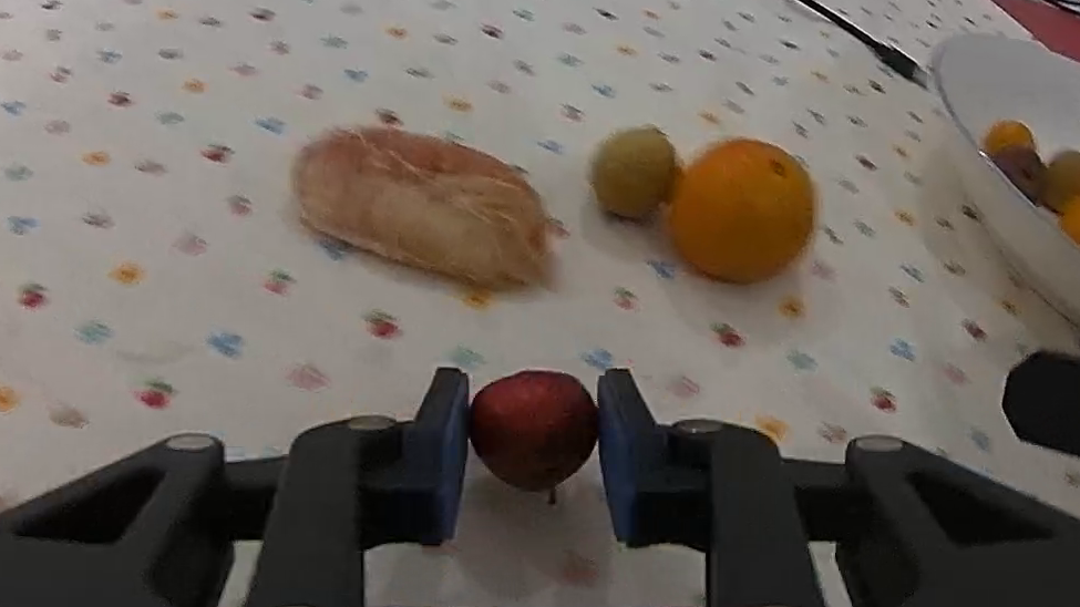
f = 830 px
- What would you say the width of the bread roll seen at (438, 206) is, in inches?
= 1.3
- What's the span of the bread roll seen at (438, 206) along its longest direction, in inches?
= 2.8
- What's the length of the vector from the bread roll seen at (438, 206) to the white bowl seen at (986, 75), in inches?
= 10.1
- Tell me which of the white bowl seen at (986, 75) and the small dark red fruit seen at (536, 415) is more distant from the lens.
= white bowl
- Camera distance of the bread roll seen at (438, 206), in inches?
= 8.3
